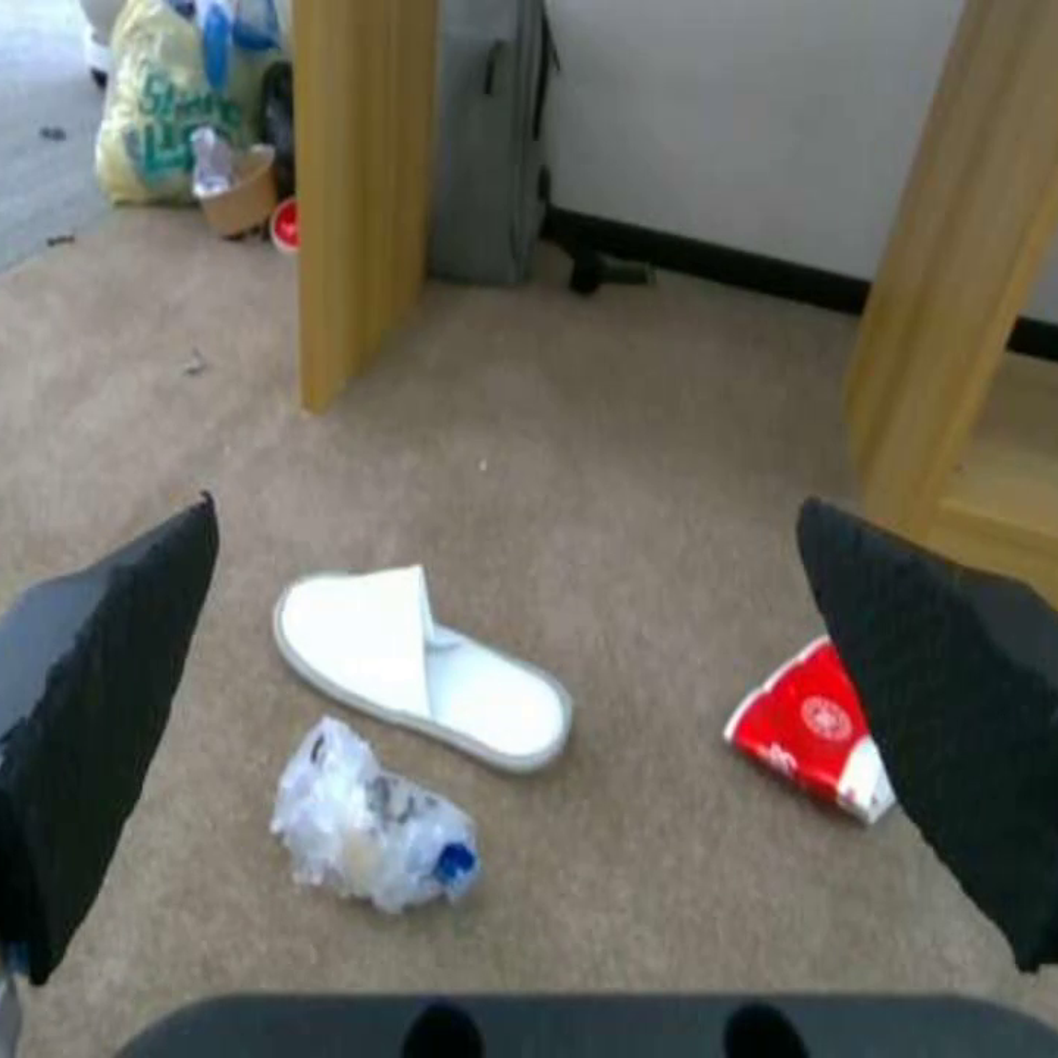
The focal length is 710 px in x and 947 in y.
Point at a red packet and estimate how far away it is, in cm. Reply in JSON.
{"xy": [814, 725], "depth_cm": 57.8}
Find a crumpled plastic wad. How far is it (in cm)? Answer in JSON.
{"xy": [369, 832], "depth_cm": 45.8}
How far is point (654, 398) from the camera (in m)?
0.99
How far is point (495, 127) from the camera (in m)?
1.12
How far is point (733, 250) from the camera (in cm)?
127.2
